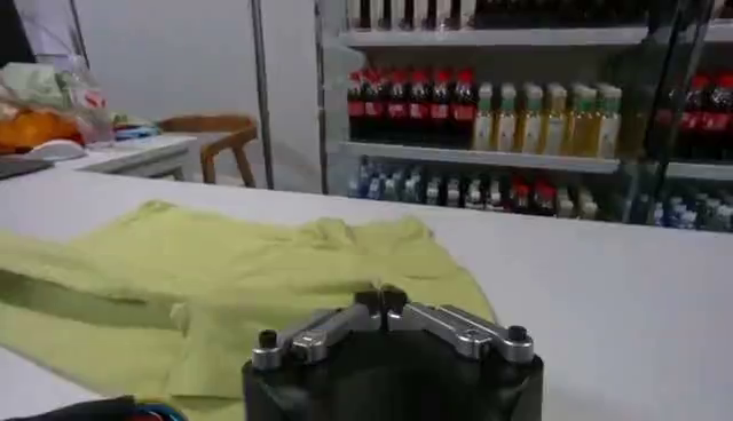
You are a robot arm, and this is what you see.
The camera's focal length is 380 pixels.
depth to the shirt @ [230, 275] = 0.40 meters
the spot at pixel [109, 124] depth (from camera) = 0.99 meters
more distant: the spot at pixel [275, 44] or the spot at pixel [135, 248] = The spot at pixel [275, 44]
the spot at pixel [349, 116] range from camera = 1.35 meters
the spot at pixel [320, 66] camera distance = 1.19 meters
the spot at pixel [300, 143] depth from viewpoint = 2.07 meters
